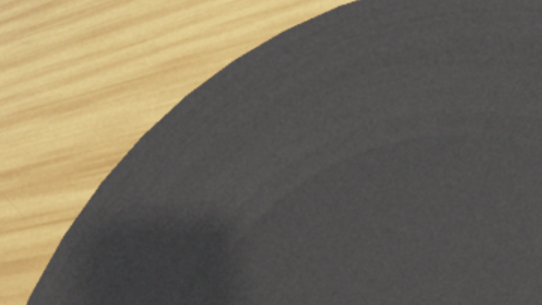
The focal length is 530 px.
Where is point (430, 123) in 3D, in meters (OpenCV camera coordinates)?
(0.053, -0.010, 0.174)

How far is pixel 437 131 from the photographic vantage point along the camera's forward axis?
6.79 inches

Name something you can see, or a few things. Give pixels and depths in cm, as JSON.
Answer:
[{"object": "plate", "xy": [455, 229], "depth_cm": 15.1}]

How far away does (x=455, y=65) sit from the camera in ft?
0.58

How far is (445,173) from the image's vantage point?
0.535ft

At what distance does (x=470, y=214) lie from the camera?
0.498ft

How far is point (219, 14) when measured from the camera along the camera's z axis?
27.5cm

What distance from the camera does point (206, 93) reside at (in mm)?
211

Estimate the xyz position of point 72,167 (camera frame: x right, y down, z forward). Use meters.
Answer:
(-0.090, 0.007, 0.259)

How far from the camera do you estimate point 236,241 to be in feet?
0.61

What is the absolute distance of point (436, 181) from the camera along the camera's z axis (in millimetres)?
163

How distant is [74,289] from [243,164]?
2.82 inches
